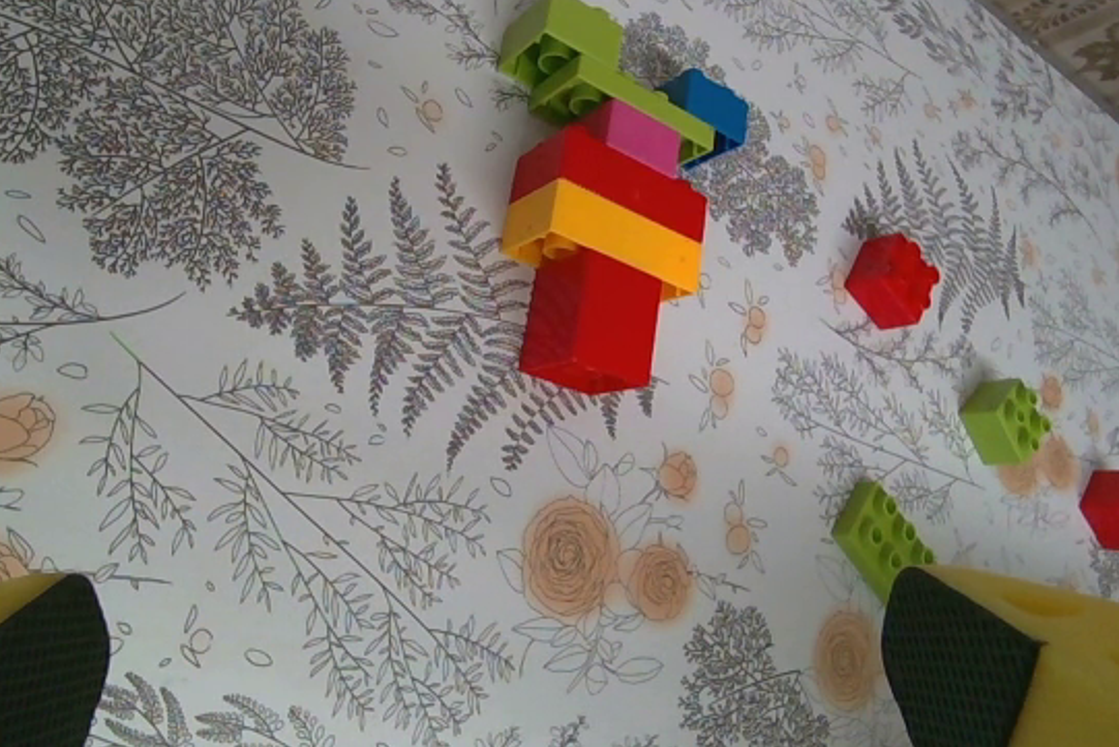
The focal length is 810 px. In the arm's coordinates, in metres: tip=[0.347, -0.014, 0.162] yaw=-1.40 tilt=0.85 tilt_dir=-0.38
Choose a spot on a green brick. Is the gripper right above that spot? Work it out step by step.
Green brick: at (871, 530)
Going straight down, the gripper lands at: (214, 557)
Gap right in the picture: about 0.267 m
Gap up in the picture: about 0.001 m
Picture right, in the arm's axes = (cos(yaw), sin(yaw)) = (cos(-1.40), sin(-1.40)) = (0.170, -0.985)
Picture up, in the arm's axes = (-sin(yaw), cos(yaw)) = (0.985, 0.170)
Move = gap right * picture right + gap up * picture up = 0.267 * (0.170, -0.985) + 0.001 * (0.985, 0.170) = (0.046, -0.263) m
Target = tip + move = (0.347, -0.014) + (0.046, -0.263) = (0.393, -0.277) m
Distance to move = sqrt(0.046^2 + (-0.263)^2) = 0.267 m
Lined up (within 0.02 m)? 0.267 >= 0.02, so no
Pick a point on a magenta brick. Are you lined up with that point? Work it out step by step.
Magenta brick: at (619, 125)
Going straight down, the gripper lands at: (214, 557)
Gap right in the picture: about 0.118 m
Gap up in the picture: about 0.139 m
Picture right, in the arm's axes = (cos(yaw), sin(yaw)) = (cos(-1.40), sin(-1.40)) = (0.170, -0.985)
Picture up, in the arm's axes = (-sin(yaw), cos(yaw)) = (0.985, 0.170)
Move = gap right * picture right + gap up * picture up = 0.118 * (0.170, -0.985) + 0.139 * (0.985, 0.170) = (0.157, -0.093) m
Target = tip + move = (0.347, -0.014) + (0.157, -0.093) = (0.504, -0.107) m
Distance to move = sqrt(0.157^2 + (-0.093)^2) = 0.182 m
Lined up (within 0.02 m)? 0.182 >= 0.02, so no
